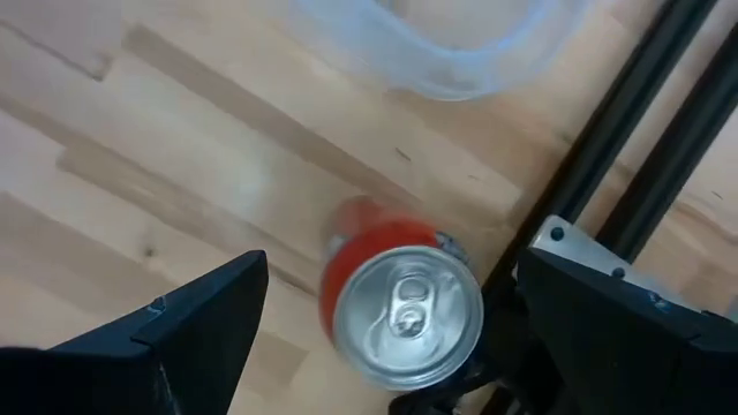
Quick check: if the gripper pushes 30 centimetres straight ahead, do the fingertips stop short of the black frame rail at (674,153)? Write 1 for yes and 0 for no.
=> 0
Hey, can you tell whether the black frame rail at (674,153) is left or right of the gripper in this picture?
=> Right.
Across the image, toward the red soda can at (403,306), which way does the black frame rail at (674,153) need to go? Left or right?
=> Left.
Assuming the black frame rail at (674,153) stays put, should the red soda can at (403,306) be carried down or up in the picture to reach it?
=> Up.
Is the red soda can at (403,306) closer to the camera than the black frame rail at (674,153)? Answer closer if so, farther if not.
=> Closer.
